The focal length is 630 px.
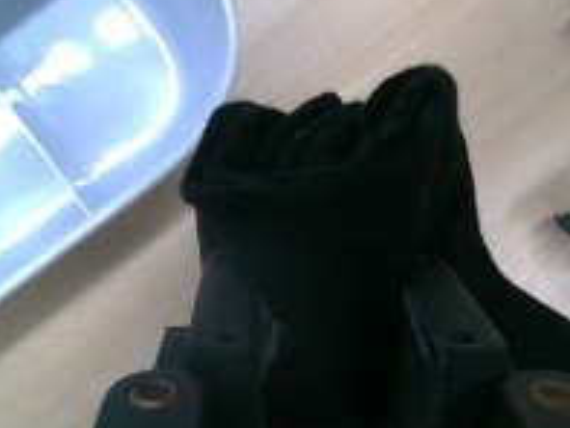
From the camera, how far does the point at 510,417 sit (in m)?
0.068

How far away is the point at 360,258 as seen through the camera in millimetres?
88

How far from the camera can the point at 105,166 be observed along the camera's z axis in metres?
0.222

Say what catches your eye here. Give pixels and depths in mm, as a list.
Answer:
- black sock (342, 342): 91 mm

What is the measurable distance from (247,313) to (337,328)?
0.050 feet

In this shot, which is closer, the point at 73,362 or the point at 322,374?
the point at 322,374

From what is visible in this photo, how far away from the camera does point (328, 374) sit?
0.092 meters

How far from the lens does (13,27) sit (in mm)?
212

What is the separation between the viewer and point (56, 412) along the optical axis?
226 mm

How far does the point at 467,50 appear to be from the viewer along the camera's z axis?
25.4 centimetres

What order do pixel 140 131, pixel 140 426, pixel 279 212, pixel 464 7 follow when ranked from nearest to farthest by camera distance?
pixel 140 426
pixel 279 212
pixel 140 131
pixel 464 7

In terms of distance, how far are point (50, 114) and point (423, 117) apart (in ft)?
0.537

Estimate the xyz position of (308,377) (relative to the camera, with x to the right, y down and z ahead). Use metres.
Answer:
(0.003, 0.024, 0.092)

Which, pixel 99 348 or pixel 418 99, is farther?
pixel 99 348

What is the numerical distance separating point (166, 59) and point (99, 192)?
0.174 ft

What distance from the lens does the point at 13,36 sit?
0.212m

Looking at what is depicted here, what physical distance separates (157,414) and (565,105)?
249 mm

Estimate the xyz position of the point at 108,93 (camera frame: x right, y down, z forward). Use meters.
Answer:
(-0.062, -0.042, 0.221)
